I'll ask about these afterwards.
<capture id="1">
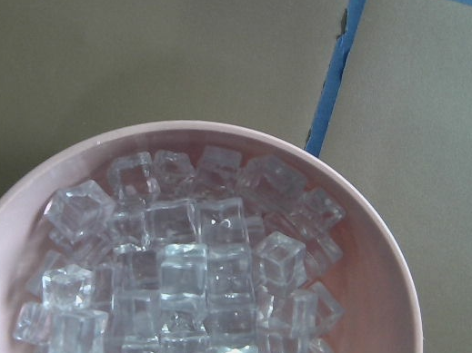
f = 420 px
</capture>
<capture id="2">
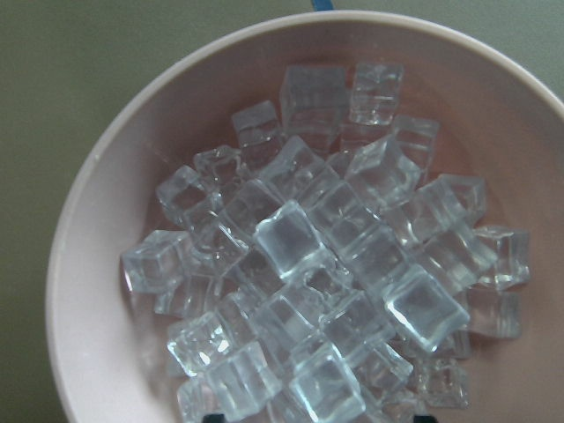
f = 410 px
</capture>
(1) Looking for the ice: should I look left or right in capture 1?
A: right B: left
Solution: B
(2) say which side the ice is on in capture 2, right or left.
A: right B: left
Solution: A
